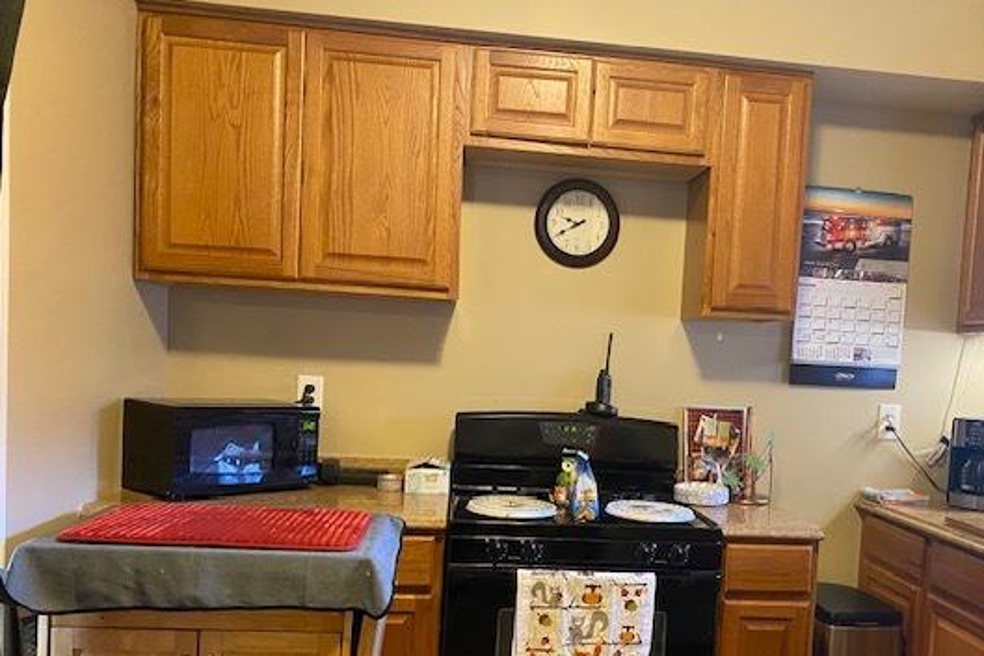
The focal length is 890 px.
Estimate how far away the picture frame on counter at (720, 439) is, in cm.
304.7
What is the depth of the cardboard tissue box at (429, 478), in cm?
267.0
